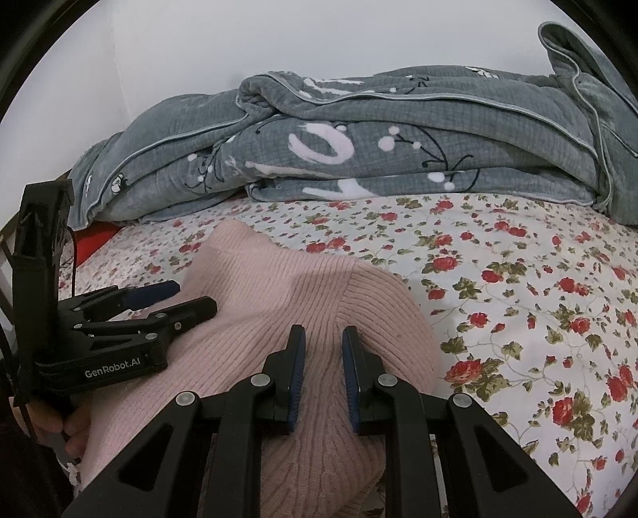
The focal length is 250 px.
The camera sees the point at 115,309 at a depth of 149 millimeters.
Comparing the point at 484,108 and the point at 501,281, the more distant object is the point at 484,108.
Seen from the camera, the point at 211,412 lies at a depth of 64 millimeters.
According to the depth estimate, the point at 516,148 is 221 millimeters from the camera.
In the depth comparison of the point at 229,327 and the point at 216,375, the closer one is the point at 216,375.
